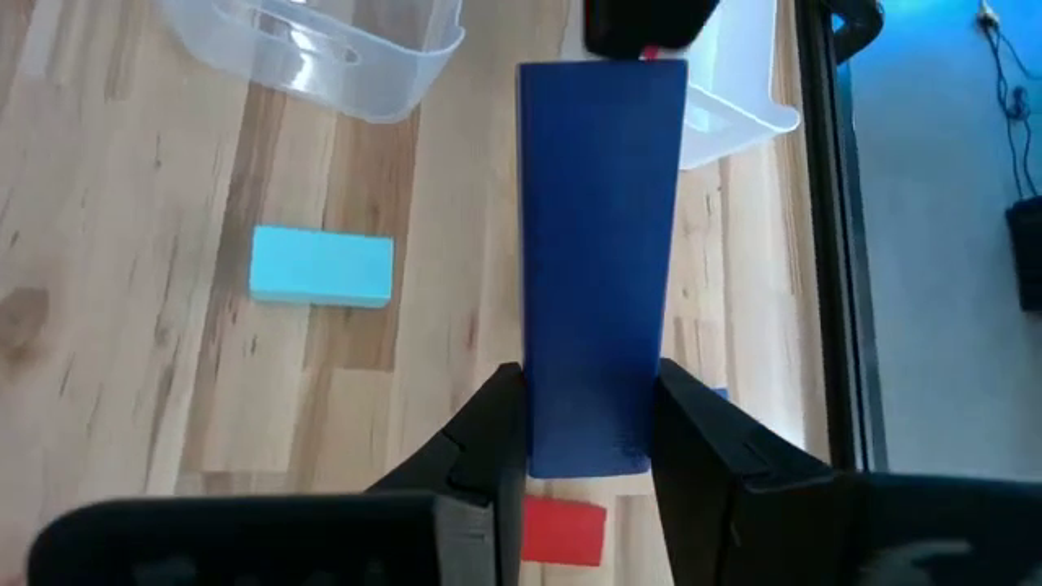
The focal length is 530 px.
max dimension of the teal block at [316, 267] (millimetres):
61
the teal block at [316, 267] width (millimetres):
33
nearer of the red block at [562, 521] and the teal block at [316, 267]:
teal block
